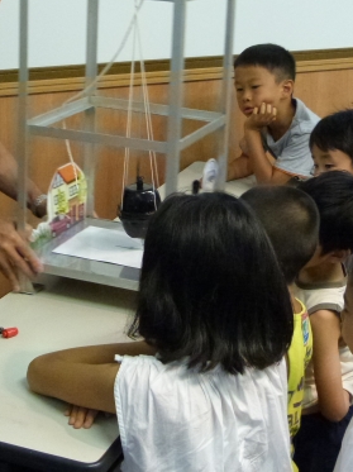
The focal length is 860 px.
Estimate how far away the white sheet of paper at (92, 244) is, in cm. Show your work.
Edge pixels: (52, 250), (141, 267)
Actual size ~ 19.6 cm
Size in pixels = sqrt((141 - 52)**2 + (267 - 250)**2) = 91 px
Depth = focal length * actual size / size in pixels = 860 * 19.6 / 91 = 185.2 cm
